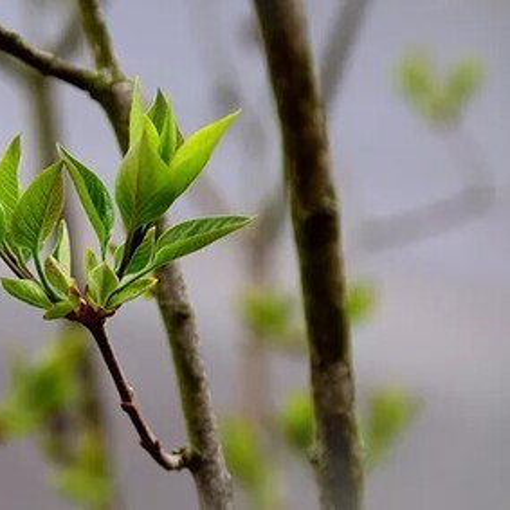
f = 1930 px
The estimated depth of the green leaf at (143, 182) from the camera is 15.0 in.
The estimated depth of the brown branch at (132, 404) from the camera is 15.9 in.
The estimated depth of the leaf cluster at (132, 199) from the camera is 15.1 in.
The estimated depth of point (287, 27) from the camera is 18.3 in.
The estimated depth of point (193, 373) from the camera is 18.1 in.
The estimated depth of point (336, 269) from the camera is 18.8 in.
